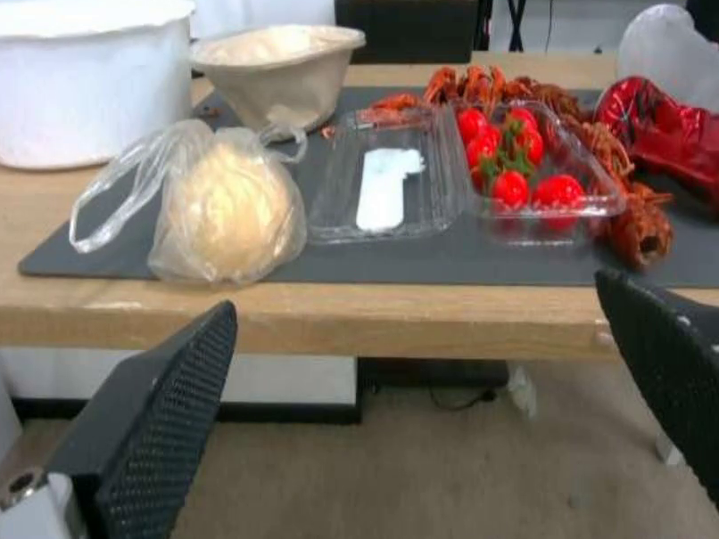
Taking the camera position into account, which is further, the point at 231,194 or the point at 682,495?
the point at 682,495

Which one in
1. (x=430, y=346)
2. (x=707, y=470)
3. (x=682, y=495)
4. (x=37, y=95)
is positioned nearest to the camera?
(x=707, y=470)

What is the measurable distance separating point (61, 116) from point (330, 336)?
0.946 feet

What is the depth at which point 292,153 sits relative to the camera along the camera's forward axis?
40.8 centimetres

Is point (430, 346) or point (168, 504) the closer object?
point (168, 504)

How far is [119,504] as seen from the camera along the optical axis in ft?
0.243

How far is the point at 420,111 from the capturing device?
0.428 metres

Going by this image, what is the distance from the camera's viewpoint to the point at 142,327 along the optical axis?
25.5 cm

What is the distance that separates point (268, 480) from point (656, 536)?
886 millimetres

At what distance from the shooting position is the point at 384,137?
415 millimetres

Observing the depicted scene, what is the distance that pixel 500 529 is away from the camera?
0.952m

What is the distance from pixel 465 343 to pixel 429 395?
103.3cm

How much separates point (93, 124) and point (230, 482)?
833 millimetres

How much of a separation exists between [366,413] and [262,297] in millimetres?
982

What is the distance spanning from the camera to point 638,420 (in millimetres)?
1152

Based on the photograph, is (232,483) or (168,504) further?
(232,483)

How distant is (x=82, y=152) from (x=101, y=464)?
0.384m

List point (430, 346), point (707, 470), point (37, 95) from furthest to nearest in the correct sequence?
point (37, 95) > point (430, 346) > point (707, 470)

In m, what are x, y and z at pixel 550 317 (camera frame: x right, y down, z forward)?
(0.106, 0.020, 0.234)

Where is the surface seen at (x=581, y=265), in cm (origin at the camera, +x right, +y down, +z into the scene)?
(13.8, -0.2, 26.2)

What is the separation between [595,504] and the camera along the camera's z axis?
98.7cm

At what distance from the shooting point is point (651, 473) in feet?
3.410

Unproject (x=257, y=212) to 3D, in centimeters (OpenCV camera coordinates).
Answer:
(-5.9, -2.5, 25.6)
